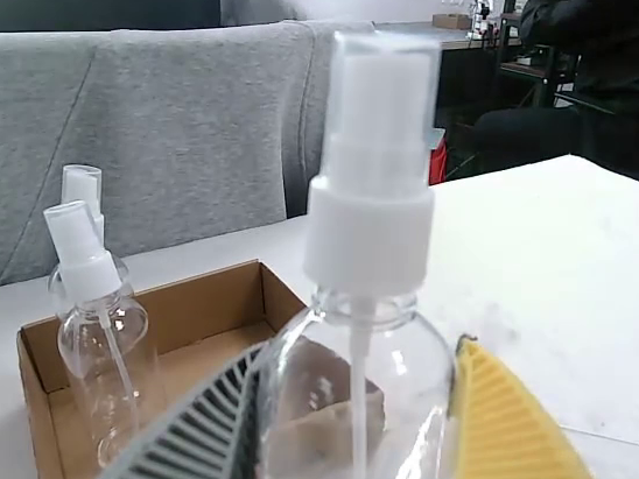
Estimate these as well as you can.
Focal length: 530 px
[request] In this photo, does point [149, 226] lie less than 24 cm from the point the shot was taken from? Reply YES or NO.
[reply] NO
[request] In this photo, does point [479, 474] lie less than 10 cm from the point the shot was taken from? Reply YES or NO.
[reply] YES
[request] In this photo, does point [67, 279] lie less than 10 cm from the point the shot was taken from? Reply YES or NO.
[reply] NO
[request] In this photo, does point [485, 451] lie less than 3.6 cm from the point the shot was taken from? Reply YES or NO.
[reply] NO
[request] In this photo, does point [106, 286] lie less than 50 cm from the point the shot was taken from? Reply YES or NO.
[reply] YES
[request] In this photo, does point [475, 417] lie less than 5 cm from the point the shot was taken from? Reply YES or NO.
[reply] NO
